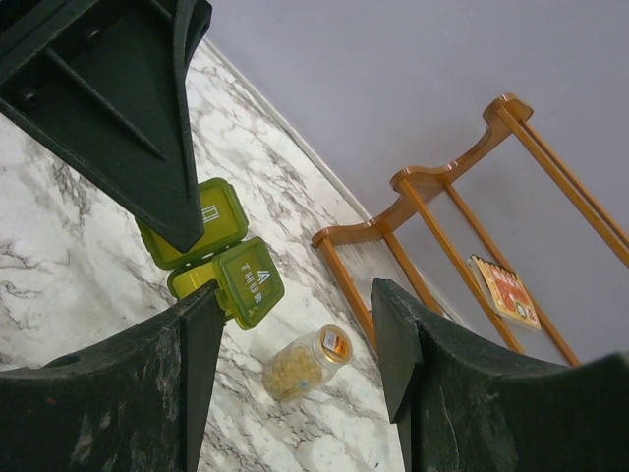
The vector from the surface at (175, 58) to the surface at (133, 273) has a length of 0.292 m.
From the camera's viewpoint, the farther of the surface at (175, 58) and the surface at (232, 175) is the surface at (232, 175).
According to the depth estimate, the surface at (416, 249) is 0.691 m from the camera.
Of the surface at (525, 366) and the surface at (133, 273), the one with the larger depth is the surface at (133, 273).
